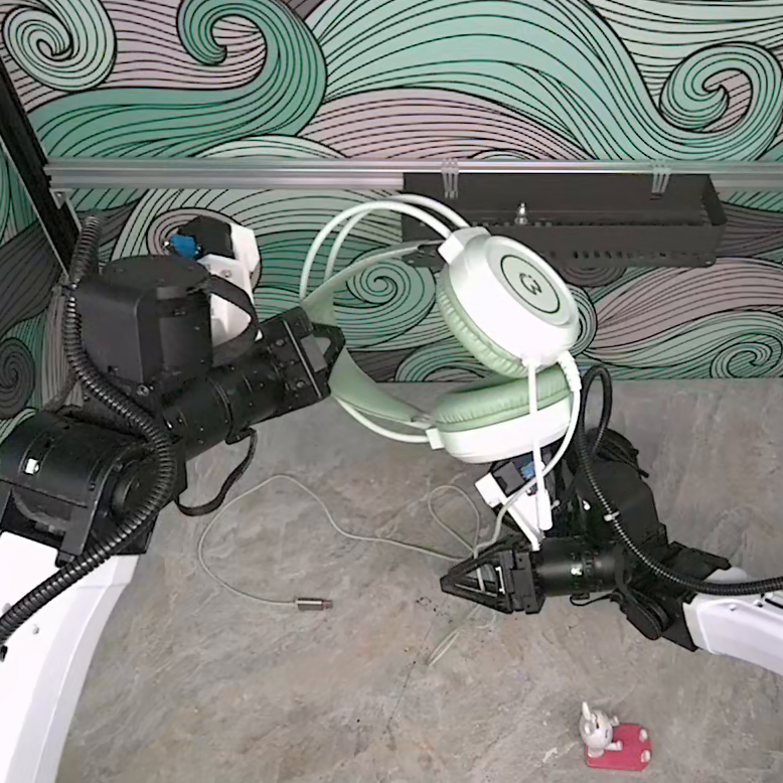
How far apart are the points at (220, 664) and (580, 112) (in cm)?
84.3
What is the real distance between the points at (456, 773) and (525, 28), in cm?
87.1
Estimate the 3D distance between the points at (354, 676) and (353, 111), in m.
0.72
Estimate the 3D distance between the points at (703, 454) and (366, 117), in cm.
70.5
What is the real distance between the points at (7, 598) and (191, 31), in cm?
75.5
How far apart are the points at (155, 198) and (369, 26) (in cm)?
38.9
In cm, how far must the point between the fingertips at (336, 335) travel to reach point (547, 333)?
20.9
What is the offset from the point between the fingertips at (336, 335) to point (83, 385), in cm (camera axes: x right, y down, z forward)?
-11.5, 5.7, -18.9
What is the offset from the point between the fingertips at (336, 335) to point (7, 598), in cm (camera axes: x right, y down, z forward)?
-13.1, 17.0, -23.4
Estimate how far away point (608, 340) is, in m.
1.23
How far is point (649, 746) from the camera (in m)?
0.85
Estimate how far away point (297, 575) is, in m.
1.01
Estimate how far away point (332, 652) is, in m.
0.93
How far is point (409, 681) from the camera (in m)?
0.91
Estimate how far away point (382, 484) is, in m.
1.11
